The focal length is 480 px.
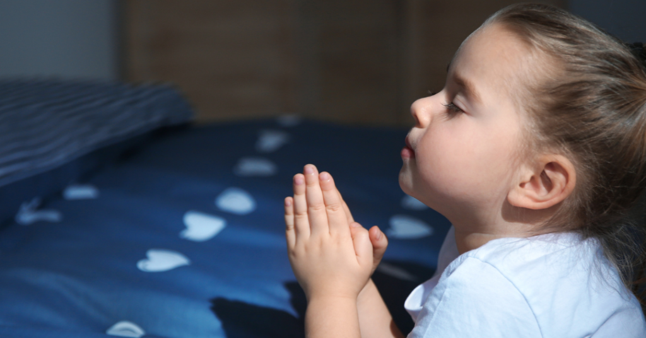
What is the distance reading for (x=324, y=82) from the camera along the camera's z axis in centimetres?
304

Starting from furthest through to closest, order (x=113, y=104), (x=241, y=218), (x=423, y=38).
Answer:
(x=423, y=38) > (x=113, y=104) > (x=241, y=218)

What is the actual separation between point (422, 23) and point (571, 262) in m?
2.37

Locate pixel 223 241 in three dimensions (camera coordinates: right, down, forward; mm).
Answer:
(-179, 131, 865)

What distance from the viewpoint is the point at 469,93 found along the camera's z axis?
549mm

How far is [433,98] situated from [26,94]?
100 cm

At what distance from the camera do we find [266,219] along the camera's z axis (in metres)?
0.97

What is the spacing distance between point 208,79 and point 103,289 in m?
2.19

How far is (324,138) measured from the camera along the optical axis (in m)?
1.43

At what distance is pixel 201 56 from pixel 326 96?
2.65 ft

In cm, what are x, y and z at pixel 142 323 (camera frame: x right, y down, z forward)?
(-25, 21, 66)

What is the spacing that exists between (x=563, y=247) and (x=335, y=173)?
2.29ft

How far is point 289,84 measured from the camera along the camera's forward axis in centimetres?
282

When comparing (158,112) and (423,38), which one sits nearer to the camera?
(158,112)

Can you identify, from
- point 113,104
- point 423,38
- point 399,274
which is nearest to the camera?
point 399,274

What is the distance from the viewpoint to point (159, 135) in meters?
1.47

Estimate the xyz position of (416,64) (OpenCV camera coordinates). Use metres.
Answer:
(0.54, -0.60, 2.76)

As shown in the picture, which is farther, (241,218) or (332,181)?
(241,218)

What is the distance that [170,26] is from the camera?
8.62 feet

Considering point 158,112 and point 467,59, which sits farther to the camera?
point 158,112

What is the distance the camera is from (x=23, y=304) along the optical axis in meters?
0.66

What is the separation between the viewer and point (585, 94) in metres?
0.51

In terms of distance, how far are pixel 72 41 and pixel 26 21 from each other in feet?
0.98
